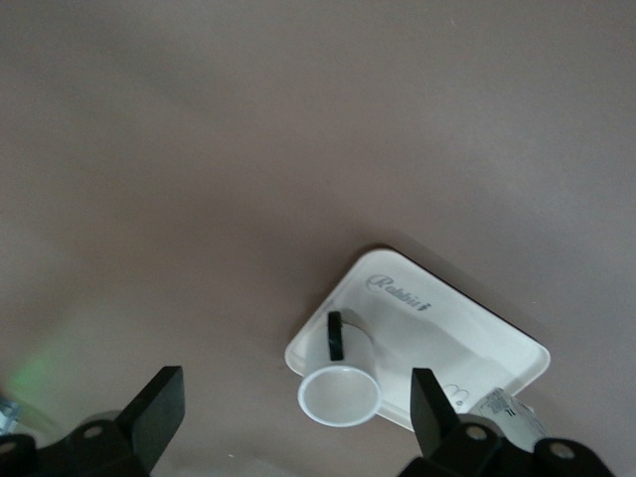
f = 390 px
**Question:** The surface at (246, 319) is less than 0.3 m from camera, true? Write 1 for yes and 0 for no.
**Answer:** 0

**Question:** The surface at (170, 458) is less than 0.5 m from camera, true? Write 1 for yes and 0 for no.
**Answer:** 0

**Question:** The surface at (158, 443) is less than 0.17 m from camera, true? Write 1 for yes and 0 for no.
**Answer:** 1

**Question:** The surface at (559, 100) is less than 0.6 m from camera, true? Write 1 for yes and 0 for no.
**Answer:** 1

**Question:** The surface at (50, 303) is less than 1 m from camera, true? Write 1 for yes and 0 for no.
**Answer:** 1

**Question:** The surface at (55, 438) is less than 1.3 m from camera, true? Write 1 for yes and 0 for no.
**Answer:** 1

